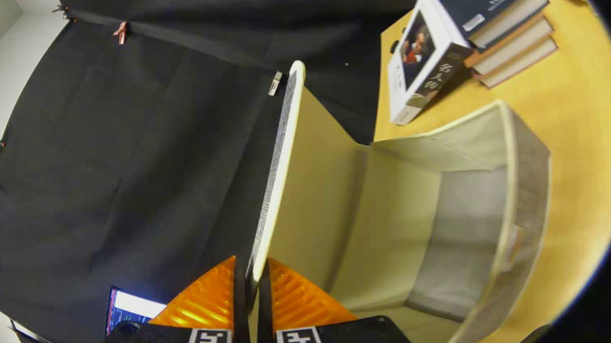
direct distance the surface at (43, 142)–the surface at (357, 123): 1.312 m
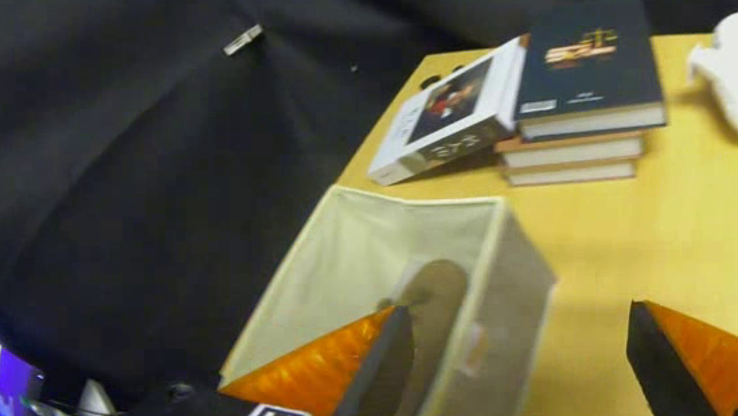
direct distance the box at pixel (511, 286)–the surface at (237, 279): 0.896 m
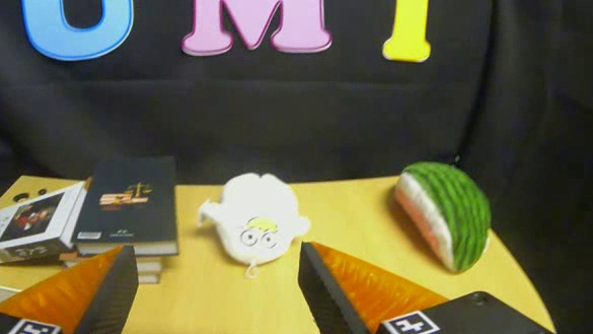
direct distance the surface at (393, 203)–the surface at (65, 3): 0.904 m
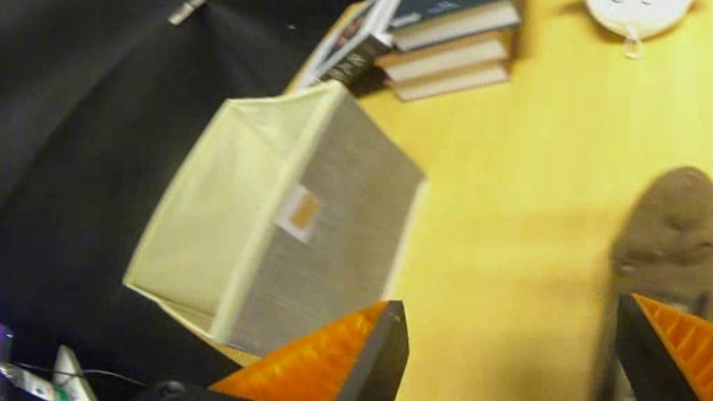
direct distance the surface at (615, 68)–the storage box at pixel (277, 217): 0.389 m
